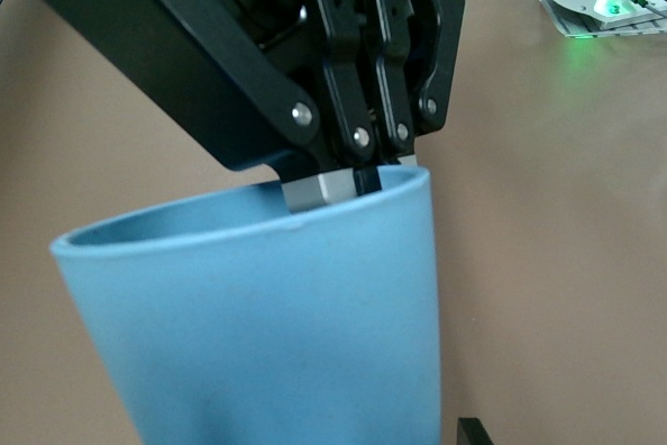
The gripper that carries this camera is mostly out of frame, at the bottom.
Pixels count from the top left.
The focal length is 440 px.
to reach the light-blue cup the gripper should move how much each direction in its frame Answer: 0.007m left, 0.054m up and 0.076m back
